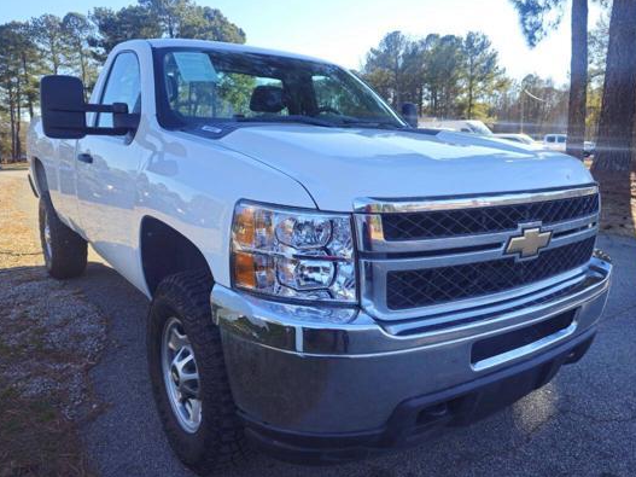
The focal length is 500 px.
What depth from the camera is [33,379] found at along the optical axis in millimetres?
3044

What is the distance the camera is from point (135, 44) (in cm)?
323

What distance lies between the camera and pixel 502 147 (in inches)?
95.7

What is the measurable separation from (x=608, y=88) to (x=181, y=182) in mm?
12093

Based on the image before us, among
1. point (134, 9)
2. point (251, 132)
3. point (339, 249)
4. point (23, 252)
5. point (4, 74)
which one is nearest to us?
point (339, 249)

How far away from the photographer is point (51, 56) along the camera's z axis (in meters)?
45.5

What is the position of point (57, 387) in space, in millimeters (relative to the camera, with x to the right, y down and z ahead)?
(-1497, 853, 2970)

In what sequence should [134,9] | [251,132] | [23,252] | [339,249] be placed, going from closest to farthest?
[339,249], [251,132], [23,252], [134,9]

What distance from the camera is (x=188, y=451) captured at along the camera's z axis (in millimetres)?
2116

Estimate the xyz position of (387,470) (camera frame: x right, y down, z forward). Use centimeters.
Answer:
(31, 103, 224)

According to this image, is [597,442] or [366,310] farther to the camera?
[597,442]

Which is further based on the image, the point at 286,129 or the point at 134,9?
the point at 134,9

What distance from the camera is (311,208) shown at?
5.26ft

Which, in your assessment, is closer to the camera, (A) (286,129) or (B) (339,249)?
(B) (339,249)

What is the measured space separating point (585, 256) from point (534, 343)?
0.68 meters

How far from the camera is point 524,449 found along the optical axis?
2.37 m

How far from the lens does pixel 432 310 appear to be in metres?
1.71

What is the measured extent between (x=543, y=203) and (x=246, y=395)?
53.5 inches

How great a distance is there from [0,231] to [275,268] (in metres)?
7.48

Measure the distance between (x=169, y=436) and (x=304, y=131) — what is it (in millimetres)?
1509

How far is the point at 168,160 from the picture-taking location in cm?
230

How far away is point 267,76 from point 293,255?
2.06 metres

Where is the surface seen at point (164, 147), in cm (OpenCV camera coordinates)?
(-72, -43, 238)
